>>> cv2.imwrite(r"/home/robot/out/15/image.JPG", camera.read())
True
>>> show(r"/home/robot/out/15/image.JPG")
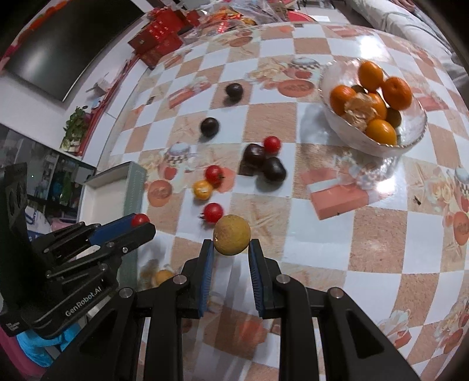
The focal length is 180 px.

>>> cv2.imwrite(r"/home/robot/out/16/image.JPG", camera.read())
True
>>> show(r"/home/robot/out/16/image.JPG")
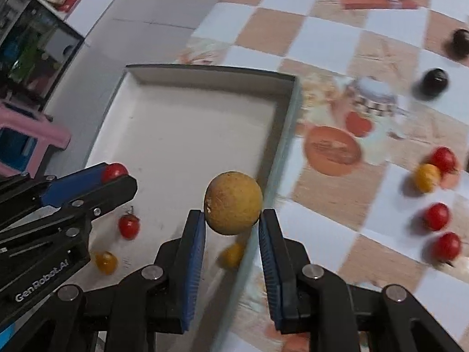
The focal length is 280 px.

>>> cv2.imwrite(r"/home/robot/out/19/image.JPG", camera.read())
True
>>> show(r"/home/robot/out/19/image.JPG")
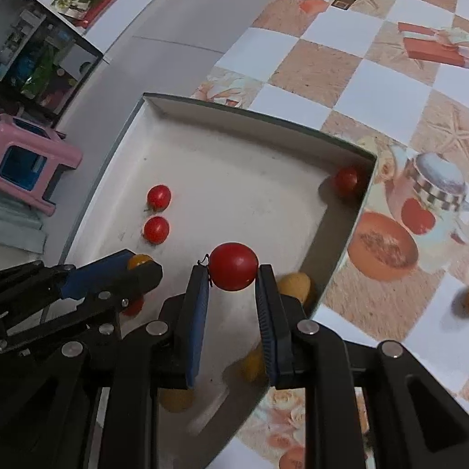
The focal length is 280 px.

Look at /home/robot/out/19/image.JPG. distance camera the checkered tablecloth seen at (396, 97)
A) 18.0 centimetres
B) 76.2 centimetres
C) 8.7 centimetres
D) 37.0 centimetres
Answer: A)
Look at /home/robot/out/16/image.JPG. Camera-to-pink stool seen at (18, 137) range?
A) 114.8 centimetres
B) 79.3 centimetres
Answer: A)
